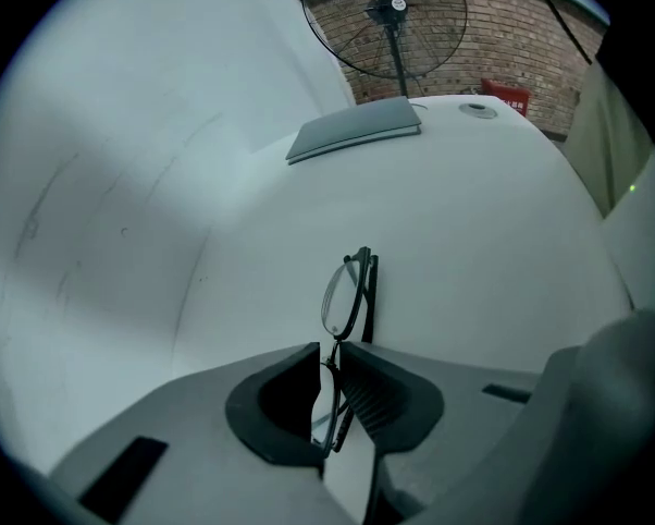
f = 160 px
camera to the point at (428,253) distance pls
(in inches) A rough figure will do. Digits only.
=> 5
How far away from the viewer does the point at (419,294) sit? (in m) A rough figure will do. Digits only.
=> 0.12
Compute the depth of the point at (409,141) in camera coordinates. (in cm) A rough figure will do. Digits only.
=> 20
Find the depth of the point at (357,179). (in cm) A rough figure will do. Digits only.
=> 20
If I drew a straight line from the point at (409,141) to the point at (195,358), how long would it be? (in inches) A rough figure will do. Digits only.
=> 18
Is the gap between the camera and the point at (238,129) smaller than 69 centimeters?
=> yes
